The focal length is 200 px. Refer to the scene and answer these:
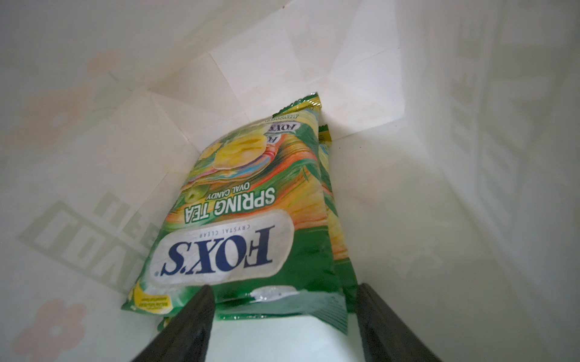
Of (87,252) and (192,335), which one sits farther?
(87,252)

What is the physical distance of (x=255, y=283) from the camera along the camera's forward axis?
0.102 meters

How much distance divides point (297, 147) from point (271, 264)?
0.075 m

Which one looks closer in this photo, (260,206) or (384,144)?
(260,206)

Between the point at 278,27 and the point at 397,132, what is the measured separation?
12.5 cm

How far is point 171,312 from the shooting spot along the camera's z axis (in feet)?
0.385

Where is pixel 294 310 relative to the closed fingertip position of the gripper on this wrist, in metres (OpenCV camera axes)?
(0.004, 0.008, 0.003)

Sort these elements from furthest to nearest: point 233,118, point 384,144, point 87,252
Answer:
point 233,118, point 384,144, point 87,252

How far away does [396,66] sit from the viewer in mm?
158

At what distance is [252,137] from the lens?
0.561 ft

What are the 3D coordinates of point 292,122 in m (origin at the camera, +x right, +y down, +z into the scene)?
(0.005, -0.044, 0.166)

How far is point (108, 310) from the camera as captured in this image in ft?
0.400

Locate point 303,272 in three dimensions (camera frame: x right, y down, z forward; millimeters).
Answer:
(8, 41, 96)

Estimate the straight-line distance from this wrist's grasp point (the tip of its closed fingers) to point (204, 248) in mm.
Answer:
61

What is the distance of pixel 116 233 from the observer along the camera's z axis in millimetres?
137

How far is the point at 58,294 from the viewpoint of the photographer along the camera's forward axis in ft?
0.346

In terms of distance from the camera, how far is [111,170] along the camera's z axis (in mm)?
143

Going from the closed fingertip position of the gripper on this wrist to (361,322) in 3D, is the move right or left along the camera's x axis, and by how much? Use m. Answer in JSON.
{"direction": "right", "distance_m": 0.033}

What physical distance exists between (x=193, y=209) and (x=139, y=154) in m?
0.066

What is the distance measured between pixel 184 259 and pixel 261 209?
0.187ft

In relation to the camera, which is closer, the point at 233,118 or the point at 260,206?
the point at 260,206

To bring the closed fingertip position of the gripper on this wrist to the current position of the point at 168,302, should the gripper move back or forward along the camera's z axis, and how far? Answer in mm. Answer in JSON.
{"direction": "forward", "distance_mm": 21}

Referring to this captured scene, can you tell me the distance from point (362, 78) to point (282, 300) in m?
0.163

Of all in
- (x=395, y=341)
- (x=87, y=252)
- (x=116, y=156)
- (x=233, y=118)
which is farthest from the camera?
(x=233, y=118)

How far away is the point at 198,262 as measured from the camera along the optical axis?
0.403 ft

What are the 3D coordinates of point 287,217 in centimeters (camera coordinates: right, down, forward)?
(0.1, 2.0, 11.7)

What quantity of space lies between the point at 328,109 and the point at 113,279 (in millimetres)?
200
